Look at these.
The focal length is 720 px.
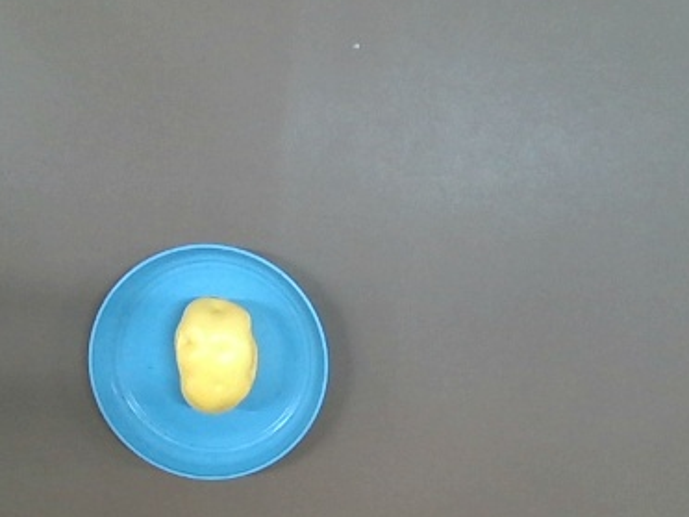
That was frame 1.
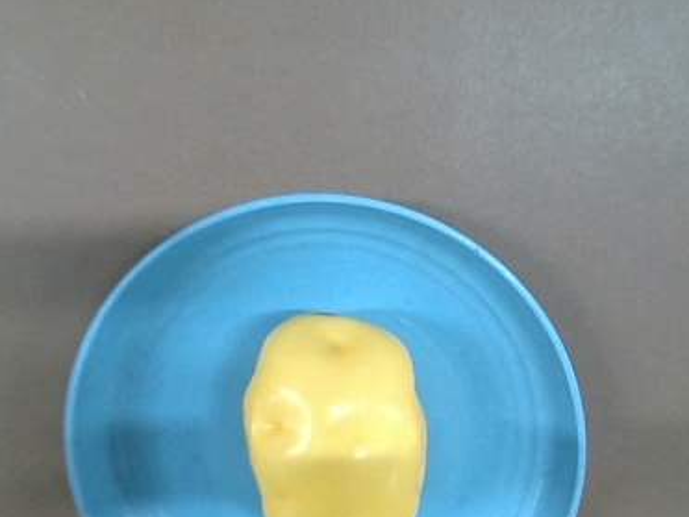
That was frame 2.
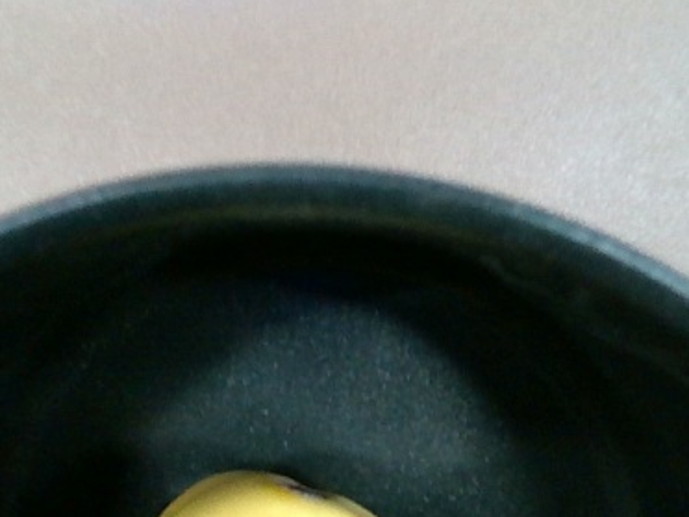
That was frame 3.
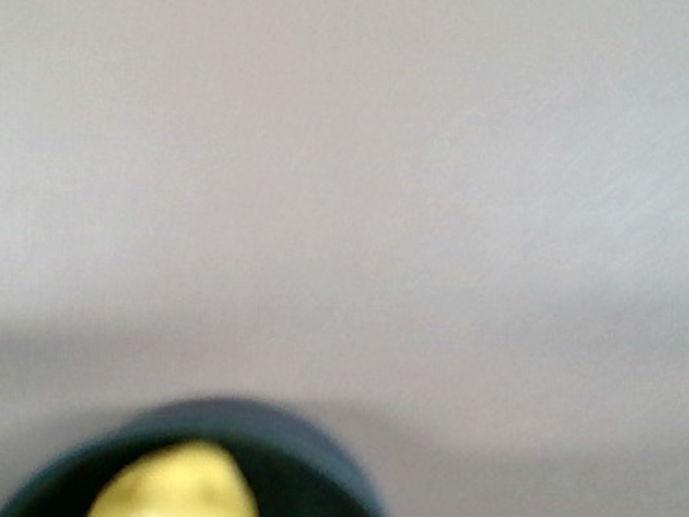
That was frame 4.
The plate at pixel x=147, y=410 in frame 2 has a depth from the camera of 11.1 inches.
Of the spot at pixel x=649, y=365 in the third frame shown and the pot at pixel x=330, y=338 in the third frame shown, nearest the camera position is the spot at pixel x=649, y=365 in the third frame shown.
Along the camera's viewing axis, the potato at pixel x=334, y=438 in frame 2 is 9.1 inches out.
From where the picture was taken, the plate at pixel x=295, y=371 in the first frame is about 23.4 inches away.
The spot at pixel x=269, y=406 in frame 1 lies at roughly 23.6 inches from the camera.
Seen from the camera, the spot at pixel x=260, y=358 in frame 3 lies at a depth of 6.3 inches.
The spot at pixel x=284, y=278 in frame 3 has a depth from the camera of 6.3 inches.
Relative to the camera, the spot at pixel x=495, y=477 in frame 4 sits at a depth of 13.1 inches.
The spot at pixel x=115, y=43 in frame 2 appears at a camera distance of 10.8 inches.
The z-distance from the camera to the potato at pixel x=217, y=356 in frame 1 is 21.5 inches.
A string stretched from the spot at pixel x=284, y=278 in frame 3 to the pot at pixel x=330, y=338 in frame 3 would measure 0.7 inches.
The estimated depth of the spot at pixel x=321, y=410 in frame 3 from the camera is 6.3 inches.
